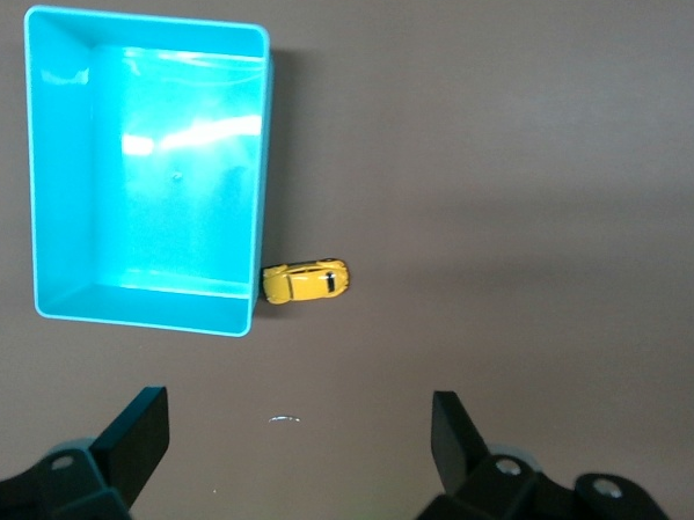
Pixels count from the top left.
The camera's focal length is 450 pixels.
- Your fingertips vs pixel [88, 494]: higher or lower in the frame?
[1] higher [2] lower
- 1
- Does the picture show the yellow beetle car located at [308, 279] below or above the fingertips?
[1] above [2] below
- 1
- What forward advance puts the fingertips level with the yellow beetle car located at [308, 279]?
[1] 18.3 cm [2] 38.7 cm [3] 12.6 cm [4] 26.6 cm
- 2
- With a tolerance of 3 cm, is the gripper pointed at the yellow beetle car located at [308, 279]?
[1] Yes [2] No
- 1
